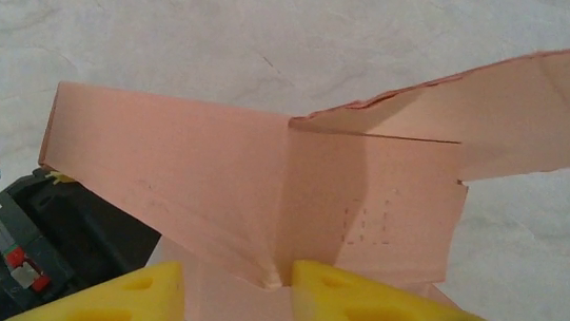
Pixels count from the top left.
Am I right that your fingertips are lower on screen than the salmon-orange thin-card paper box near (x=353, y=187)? Yes.
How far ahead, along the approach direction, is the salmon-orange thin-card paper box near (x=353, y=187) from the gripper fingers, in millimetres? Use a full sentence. Only counting the approach direction, the salmon-orange thin-card paper box near (x=353, y=187) is forward of the fingertip plane by 18 millimetres.
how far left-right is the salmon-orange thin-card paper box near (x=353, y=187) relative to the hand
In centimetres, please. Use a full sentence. The side offset from the fingertips to the salmon-orange thin-card paper box near (x=353, y=187) works out to 2.9 centimetres right.
